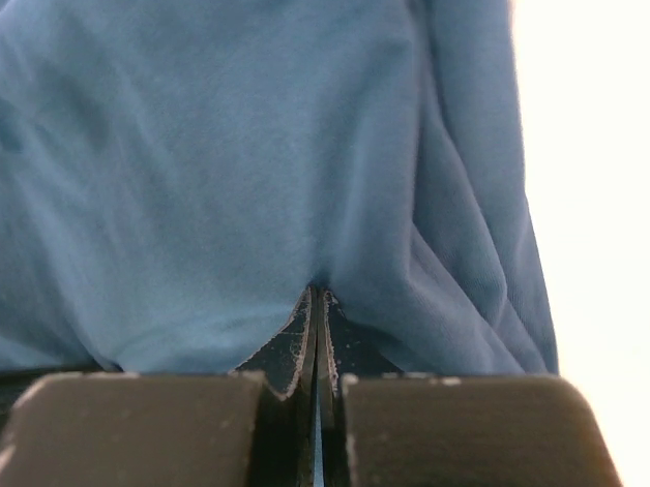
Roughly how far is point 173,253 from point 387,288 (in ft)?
0.272

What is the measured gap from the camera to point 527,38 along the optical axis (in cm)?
11.9

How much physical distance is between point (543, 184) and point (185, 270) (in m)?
0.130

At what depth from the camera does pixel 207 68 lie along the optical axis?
0.141 m

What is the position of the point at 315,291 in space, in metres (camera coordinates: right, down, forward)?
(-0.003, 0.017, 0.142)

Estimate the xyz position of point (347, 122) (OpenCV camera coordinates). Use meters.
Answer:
(0.007, -0.040, 0.134)

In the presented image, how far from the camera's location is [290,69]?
0.135 m

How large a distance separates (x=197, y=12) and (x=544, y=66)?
114 mm

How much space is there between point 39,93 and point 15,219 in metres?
0.055

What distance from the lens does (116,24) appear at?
0.465 ft

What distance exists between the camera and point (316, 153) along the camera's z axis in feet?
0.450

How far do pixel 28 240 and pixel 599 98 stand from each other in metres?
0.218

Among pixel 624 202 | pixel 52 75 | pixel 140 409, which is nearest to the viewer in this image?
pixel 140 409

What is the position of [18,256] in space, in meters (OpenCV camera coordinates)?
(-0.131, 0.006, 0.170)

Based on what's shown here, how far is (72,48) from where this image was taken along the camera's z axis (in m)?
0.147

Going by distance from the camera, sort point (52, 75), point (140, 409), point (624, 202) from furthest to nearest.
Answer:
1. point (52, 75)
2. point (624, 202)
3. point (140, 409)

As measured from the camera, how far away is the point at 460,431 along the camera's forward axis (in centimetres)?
3.1

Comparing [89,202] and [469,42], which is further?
[89,202]

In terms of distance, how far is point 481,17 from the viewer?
0.122 m

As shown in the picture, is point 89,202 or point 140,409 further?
point 89,202

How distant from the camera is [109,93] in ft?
0.491

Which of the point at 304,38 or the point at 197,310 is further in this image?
the point at 197,310

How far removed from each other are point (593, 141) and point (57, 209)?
0.649ft
